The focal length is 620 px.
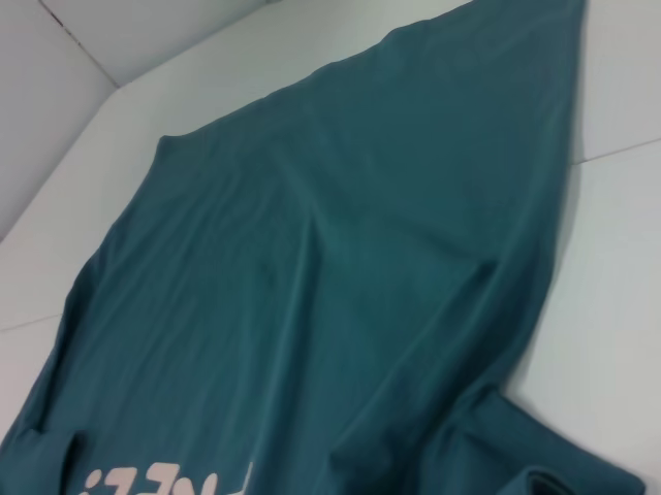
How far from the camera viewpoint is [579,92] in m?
0.421

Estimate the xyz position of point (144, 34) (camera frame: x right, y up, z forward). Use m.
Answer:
(-0.333, 0.374, 1.091)

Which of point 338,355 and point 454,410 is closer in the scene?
point 454,410

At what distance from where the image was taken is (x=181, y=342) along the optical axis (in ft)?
1.585

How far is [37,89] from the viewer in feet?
3.531

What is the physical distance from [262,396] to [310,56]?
1.583 feet

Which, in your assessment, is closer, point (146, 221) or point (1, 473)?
point (1, 473)

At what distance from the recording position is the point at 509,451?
0.276 metres

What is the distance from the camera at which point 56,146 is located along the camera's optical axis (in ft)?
3.598

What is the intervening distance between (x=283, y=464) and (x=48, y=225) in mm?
681

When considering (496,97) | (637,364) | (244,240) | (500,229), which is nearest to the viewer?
(637,364)

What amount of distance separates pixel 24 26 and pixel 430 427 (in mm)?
1062

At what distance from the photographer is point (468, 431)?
0.959 ft

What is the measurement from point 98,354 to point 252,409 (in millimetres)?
219

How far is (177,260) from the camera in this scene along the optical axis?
0.582 metres

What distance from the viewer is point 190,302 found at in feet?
1.698

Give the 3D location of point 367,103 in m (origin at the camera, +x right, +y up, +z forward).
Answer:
(0.028, 0.135, 0.575)

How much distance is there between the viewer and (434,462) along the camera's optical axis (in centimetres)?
28.9

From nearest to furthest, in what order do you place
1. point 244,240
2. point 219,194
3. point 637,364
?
point 637,364 → point 244,240 → point 219,194

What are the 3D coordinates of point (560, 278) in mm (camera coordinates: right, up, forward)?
(116, -15, 328)

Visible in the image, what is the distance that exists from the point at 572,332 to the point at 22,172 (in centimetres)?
98.6

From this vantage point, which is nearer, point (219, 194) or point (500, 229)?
point (500, 229)

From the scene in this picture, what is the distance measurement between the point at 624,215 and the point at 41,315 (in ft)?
1.955
